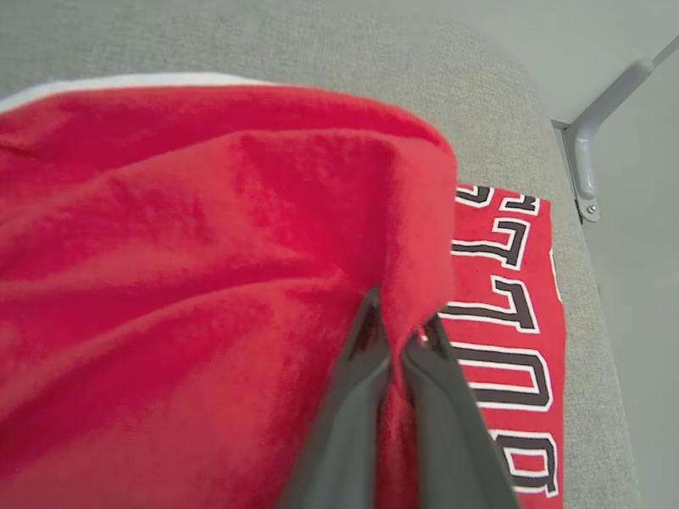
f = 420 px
How much distance separates the camera from the spot at pixel (576,476)?
A: 99 mm
B: 52 mm
C: 192 mm
Answer:
C
For this image, determine the depth of the spot at pixel (459,124).
A: 397 mm
B: 138 mm
C: 279 mm
D: 196 mm
Answer:
C
Which one is closer to the lens, the spot at pixel (577,315) or the spot at pixel (301,38), in this image?
A: the spot at pixel (577,315)
B: the spot at pixel (301,38)
Answer:
A
Camera distance of the spot at pixel (350,33)?
A: 289 mm
B: 530 mm
C: 86 mm
D: 158 mm
Answer:
A
how far is it the spot at pixel (577,315) to the spot at pixel (350,33)
A: 735 mm
B: 417 mm
C: 1296 mm
D: 236 mm
Answer:
D
how far away is the spot at pixel (548,38) from the spot at pixel (459,124)
A: 879 mm
B: 478 mm
Answer:
B
